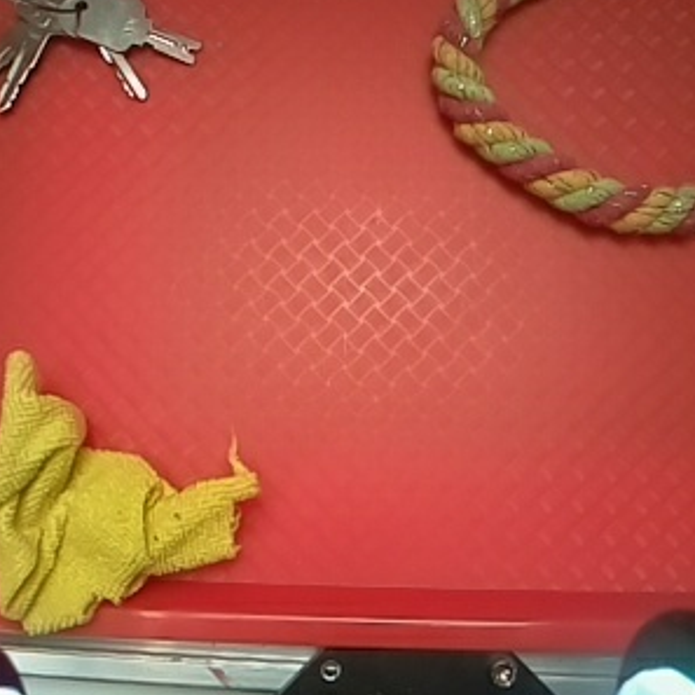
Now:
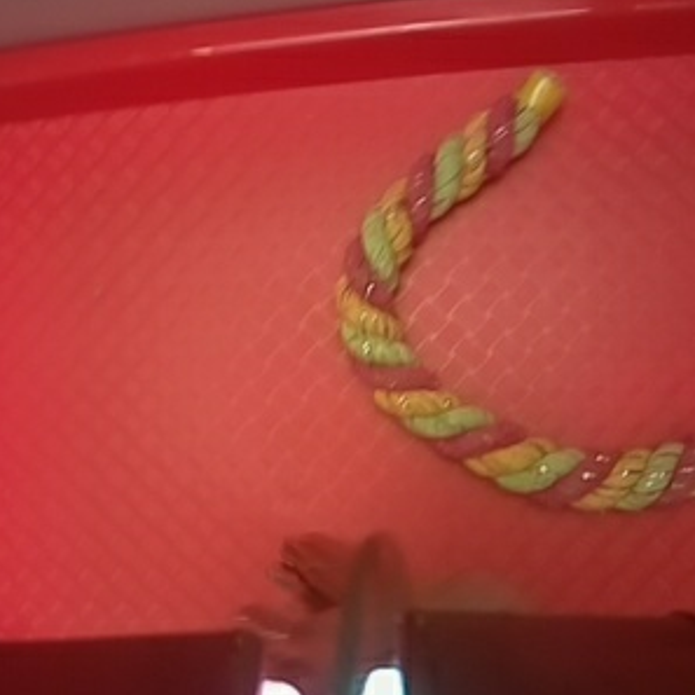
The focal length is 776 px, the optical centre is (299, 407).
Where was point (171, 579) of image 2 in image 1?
[266, 285]
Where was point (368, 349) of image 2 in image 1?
[461, 86]
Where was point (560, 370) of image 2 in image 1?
[604, 131]
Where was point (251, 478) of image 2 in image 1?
[344, 201]
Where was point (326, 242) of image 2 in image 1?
[418, 19]
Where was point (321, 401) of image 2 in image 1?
[409, 141]
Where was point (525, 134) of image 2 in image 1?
out of view
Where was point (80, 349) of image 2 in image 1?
[198, 88]
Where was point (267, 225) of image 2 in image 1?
[370, 3]
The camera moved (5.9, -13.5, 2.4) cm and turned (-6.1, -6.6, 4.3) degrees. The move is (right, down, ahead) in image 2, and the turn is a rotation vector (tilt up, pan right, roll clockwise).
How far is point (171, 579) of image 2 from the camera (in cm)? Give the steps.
Match in image 1: (266, 285)
Lens distortion: small
With the camera's turn undone = (266, 285) rotated by (6.1, 6.6, -4.3) degrees = (343, 198)
Parallax in y = 198 - 579 = -381 px
Pixels from centre = 198 - 407 = -209 px
Depth = (focal length × move down - pixels from centre × move ahead) / parallax = (776 × (-13.5) - (-209) × 2.4) / (-381) = (-10476 - (-501.6)) / (-381) = -9974.4 / (-381) = 26.2 cm
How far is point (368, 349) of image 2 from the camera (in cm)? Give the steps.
Match in image 1: (461, 86)
Lens distortion: small
With the camera's turn undone = (461, 86) rotated by (6.1, 6.6, -4.3) degrees = (538, -44)
Parallax in y = -44 - 349 = -393 px
Pixels from centre = -44 - 407 = -451 px
Depth = (focal length × move down - pixels from centre × move ahead) / parallax = (776 × (-13.5) - (-451) × 2.4) / (-393) = (-10476 - (-1082.4)) / (-393) = -9393.6 / (-393) = 23.9 cm
